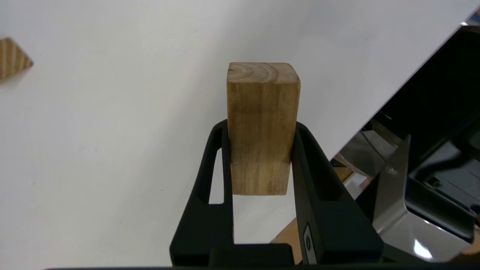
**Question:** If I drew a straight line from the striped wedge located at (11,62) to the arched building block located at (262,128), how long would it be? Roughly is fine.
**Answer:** That's roughly 0.23 m.

